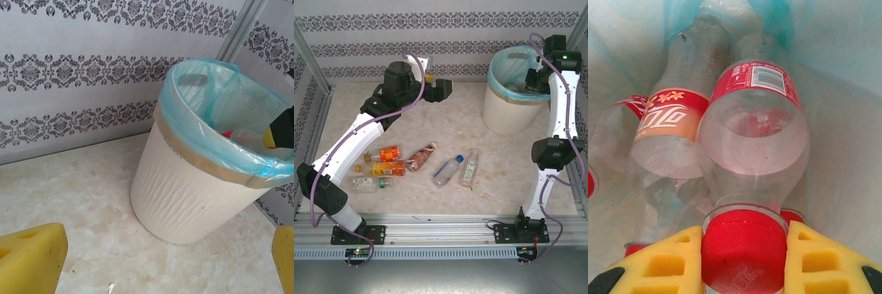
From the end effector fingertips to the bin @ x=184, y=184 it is 0.282 m.
